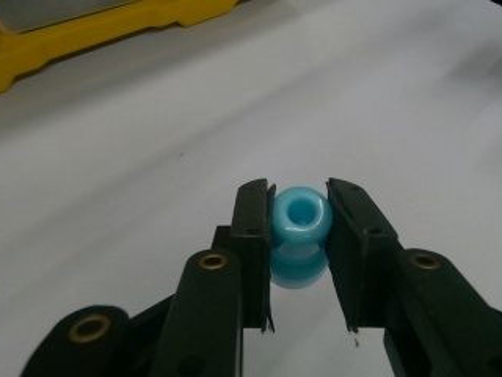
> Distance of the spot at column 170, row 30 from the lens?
Roughly 28.1 centimeters
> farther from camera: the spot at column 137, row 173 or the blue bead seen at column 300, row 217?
The spot at column 137, row 173
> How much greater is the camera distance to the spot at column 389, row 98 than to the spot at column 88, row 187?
Roughly 8.1 centimeters
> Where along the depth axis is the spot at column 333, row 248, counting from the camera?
Roughly 9.1 centimeters
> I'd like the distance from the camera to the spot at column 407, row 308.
Roughly 6.3 centimeters
